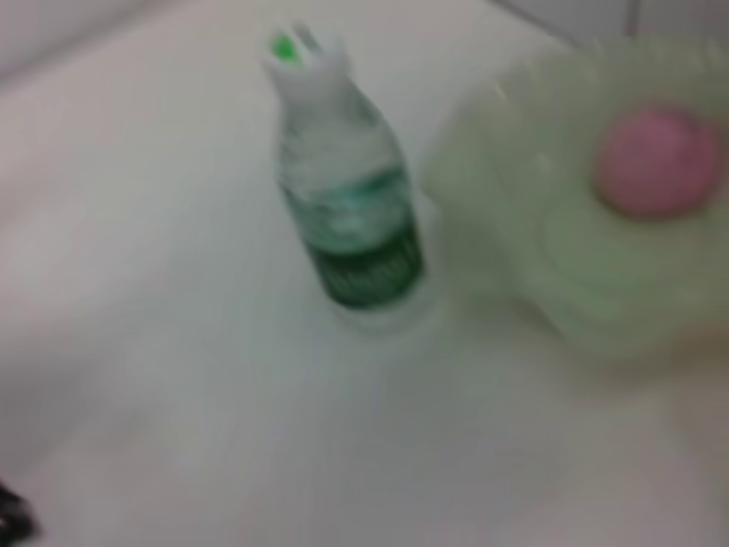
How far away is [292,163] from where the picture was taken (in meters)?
0.299

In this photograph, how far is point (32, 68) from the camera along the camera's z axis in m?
0.657

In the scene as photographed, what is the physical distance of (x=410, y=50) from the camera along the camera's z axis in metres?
0.551

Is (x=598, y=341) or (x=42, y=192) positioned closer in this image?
(x=598, y=341)

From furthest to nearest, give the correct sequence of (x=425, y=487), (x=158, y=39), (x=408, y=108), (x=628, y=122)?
(x=158, y=39) > (x=408, y=108) > (x=628, y=122) > (x=425, y=487)

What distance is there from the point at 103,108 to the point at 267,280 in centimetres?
26.8

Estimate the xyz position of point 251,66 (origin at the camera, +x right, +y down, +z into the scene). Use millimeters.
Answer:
(-102, -175, 584)

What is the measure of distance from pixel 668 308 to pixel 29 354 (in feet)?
1.233

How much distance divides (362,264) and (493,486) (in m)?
0.121

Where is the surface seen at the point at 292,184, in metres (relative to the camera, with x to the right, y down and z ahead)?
(-0.036, -0.041, 0.308)

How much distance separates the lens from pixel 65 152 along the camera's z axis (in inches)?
22.12

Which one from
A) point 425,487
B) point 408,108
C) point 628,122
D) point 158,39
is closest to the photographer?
point 425,487

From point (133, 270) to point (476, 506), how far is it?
0.274 m

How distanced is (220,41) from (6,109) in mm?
201

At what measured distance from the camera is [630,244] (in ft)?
1.264

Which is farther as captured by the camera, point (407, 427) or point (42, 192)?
point (42, 192)

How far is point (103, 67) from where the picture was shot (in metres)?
0.632

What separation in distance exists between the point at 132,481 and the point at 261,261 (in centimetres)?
15.1

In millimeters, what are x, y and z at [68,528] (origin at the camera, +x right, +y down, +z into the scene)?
(-155, 130, 357)

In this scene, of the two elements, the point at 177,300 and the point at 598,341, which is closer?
the point at 598,341

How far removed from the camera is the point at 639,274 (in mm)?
372

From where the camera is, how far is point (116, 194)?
1.689 feet

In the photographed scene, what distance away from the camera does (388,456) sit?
1.133 feet
